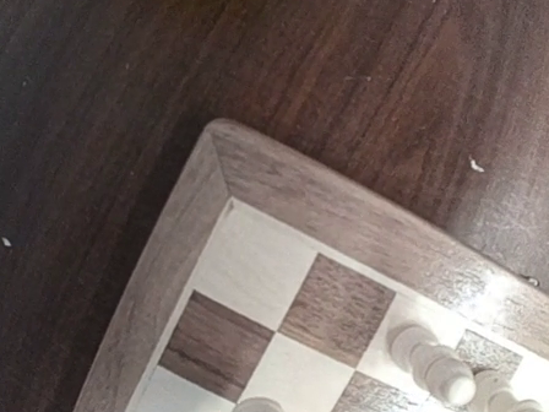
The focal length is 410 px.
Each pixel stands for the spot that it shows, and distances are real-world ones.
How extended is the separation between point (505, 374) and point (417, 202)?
0.076 m

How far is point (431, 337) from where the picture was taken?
0.126 m

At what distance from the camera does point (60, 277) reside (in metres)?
0.157

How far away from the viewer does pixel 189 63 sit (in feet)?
0.527

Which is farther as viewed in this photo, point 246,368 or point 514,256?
point 514,256

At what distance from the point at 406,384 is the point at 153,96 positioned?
0.147 m

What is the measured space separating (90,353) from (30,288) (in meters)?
0.039

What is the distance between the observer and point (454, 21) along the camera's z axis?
16.2 centimetres

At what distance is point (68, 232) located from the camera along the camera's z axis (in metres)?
0.158

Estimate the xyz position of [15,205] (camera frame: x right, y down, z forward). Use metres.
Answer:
(-0.115, -0.001, 0.158)

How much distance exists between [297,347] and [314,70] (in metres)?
0.106

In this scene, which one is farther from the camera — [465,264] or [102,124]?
[102,124]

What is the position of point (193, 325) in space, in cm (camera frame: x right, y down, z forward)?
(-2.7, 4.0, 13.1)

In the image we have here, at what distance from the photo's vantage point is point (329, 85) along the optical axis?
16.0cm

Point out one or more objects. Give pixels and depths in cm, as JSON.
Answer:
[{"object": "board", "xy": [163, 271], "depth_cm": 13.2}]

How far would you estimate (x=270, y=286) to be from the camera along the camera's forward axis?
132mm

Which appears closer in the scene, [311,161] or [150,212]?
[311,161]

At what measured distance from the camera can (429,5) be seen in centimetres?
16.2
